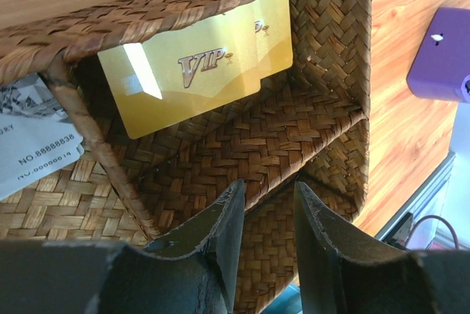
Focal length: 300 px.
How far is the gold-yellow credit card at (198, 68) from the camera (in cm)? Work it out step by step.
Physical size ≈ 8.3 cm
Opposite edges: (114, 96), (256, 49)
Apparent size = √((256 - 114)² + (96 - 49)²) = 150 px
Distance from the camera = focal length × physical size / apparent size = 300 × 8.3 / 150 = 16.6 cm
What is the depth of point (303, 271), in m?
0.10
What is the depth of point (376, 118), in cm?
37.7
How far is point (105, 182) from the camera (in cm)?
17.7
